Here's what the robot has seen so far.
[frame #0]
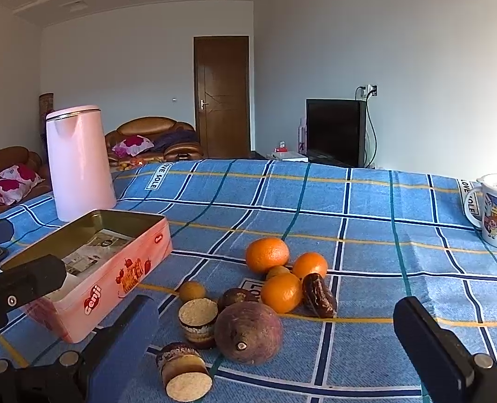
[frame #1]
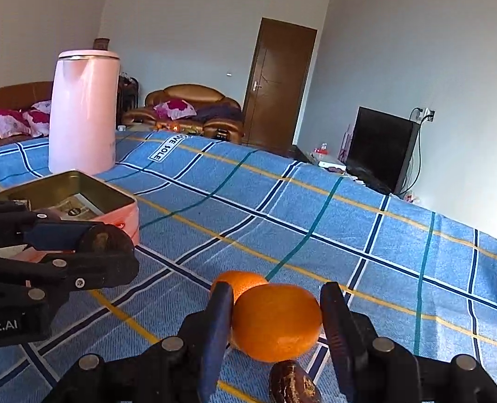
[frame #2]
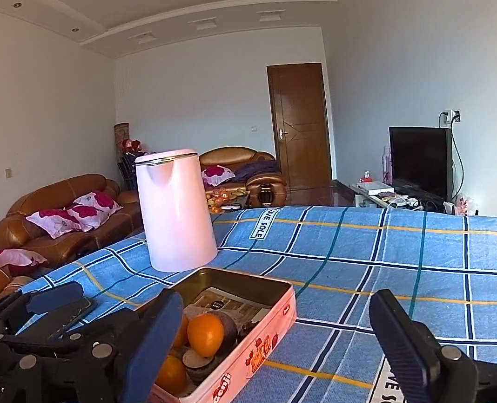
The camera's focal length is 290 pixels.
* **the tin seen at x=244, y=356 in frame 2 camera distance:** 232mm
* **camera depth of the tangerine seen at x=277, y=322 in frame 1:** 109mm
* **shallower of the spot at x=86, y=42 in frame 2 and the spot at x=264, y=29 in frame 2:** the spot at x=86, y=42 in frame 2
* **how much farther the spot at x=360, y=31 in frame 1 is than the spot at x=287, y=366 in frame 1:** 2329mm
